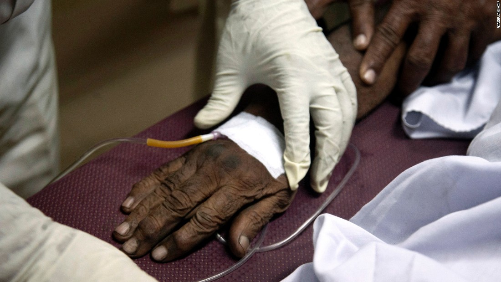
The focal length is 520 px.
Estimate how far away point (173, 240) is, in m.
0.426
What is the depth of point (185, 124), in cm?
55.1
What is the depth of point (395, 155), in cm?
52.5
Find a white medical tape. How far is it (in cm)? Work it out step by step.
Location: (257, 140)
Edges: (231, 118), (284, 170)
Span in the image = sqrt((284 - 231)**2 + (170 - 118)**2) = 74 px
True span ~ 7.0 cm
Depth = focal length * true span / span in the image = 520 * 7.0 / 74 = 49.2 cm
